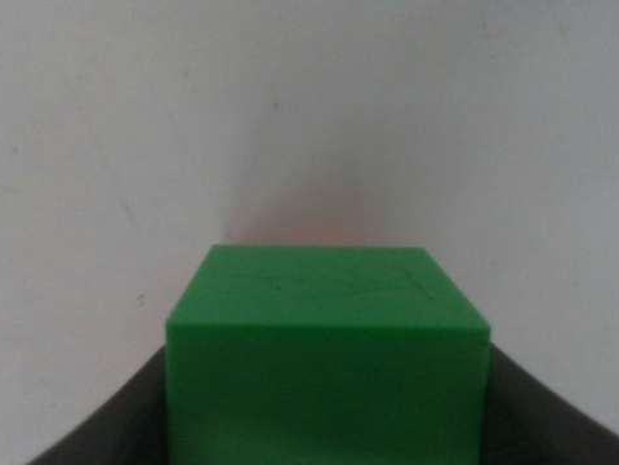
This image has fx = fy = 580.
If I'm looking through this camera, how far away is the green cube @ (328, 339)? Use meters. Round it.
I'd say 0.10 m.
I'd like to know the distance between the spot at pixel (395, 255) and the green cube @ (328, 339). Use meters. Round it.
0.07 m or so.
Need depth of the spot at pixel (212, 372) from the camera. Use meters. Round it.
It's about 0.10 m away.
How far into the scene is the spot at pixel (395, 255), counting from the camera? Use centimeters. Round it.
Its depth is about 16 cm.
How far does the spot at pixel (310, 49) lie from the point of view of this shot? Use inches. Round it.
The camera is 7 in from the spot at pixel (310, 49).
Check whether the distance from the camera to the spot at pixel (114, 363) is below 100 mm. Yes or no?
No.
